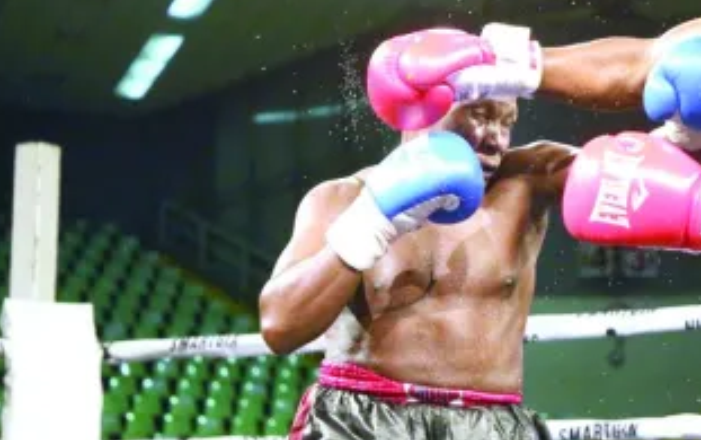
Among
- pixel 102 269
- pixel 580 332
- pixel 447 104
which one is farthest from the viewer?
pixel 102 269

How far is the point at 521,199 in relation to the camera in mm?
2391

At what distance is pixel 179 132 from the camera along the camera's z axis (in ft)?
42.6

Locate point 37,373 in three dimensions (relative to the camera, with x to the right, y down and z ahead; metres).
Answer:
(-0.57, 0.28, 2.96)

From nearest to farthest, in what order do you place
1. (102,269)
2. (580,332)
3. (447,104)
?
(447,104), (580,332), (102,269)

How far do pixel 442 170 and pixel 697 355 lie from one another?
22.8 ft

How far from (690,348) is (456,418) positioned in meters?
6.74

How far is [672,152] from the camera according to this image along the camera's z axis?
5.81ft

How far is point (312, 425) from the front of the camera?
227 centimetres

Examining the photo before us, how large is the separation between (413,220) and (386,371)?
26 centimetres

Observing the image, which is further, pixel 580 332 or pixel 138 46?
pixel 138 46

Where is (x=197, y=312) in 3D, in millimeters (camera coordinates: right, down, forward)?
(-1027, 622, 10836)

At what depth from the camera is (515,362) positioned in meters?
2.32

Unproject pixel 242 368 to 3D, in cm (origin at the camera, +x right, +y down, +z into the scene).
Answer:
(-64, 88, 955)

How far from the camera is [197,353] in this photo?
9.97 ft

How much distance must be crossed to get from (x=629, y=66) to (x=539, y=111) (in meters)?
6.76

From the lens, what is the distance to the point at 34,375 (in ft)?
9.71

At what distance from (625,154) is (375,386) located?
648 mm

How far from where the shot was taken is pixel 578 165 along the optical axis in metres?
1.78

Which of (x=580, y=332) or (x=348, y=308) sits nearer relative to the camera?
(x=348, y=308)

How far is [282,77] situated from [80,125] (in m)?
1.69

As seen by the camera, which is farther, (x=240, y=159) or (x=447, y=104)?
(x=240, y=159)

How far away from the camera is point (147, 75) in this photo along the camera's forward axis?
12454mm
